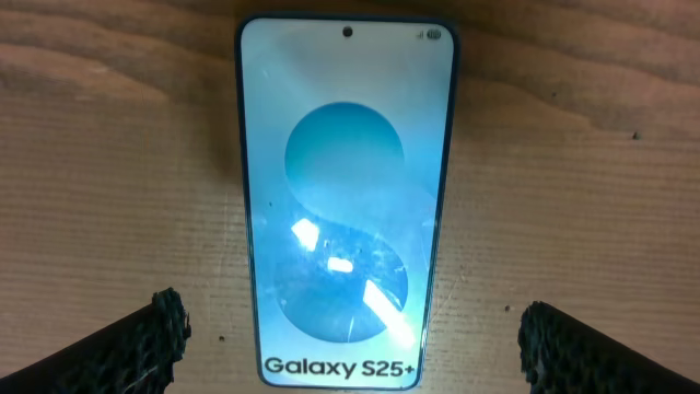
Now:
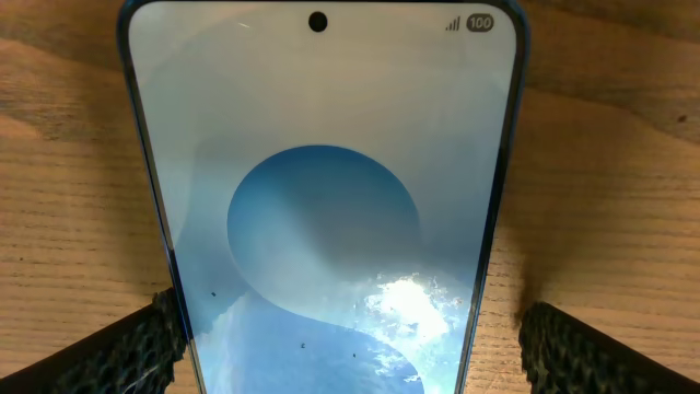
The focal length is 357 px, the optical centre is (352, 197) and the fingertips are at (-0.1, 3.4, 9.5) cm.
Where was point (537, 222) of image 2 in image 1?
[476, 159]
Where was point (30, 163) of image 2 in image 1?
[159, 118]
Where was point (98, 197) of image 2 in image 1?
[198, 141]
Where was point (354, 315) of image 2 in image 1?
[362, 220]
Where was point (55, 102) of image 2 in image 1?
[182, 79]
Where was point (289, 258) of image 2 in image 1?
[322, 177]
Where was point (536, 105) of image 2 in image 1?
[469, 85]
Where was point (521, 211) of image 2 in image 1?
[465, 152]
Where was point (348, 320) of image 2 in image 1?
[357, 224]
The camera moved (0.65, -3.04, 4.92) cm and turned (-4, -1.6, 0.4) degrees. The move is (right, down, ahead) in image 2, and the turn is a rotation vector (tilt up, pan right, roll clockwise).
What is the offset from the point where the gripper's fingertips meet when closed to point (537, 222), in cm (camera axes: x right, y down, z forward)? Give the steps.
Same point in image 1: (476, 159)
Lens distortion: small
With the camera's turn undone = (476, 159) rotated by (4, 1.6, -0.4) degrees = (488, 132)
Disparity in y = 132 - 222 = -90 px
Pixels from centre = 132 - 197 = -65 px
Depth = (focal length × move down - pixels from centre × move ahead) / disparity = (357 × (-3.04) - (-65) × 4.92) / (-90) = (-1085.28 - (-319.8)) / (-90) = -765.48 / (-90) = 8.5 cm
Right of the camera = (x - centre x) × depth / focal length = (537 - 352) × 8.5 / 357 = 4.4 cm
Down from the camera = (y - centre y) × depth / focal length = (222 - 197) × 8.5 / 357 = 0.6 cm
Offset = (right, down, depth) - fingertips = (4.4, 0.6, 8.5) - (-0.1, 3.4, 9.5) = (4.5, -2.8, -1.0) cm
Is that point where the fingertips would close? no
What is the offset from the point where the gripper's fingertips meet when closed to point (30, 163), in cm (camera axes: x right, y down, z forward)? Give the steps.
Same point in image 1: (159, 118)
Lens distortion: small
With the camera's turn undone = (159, 118) rotated by (4, 1.6, -0.4) degrees = (168, 94)
Disparity in x = 168 - 30 = 138 px
Pixels from centre = 168 - 352 = -184 px
Depth = (focal length × move right - pixels from centre × move ahead) / disparity = (357 × 0.65 - (-184) × 4.92) / 138 = (232.05 - (-905.28)) / 138 = 1137.33 / 138 = 8.2 cm
Right of the camera = (x - centre x) × depth / focal length = (30 - 352) × 8.2 / 357 = -7.4 cm
Down from the camera = (y - centre y) × depth / focal length = (163 - 197) × 8.2 / 357 = -0.8 cm
Offset = (right, down, depth) - fingertips = (-7.4, -0.8, 8.2) - (-0.1, 3.4, 9.5) = (-7.3, -4.2, -1.3) cm
Is that point where the fingertips would close? no
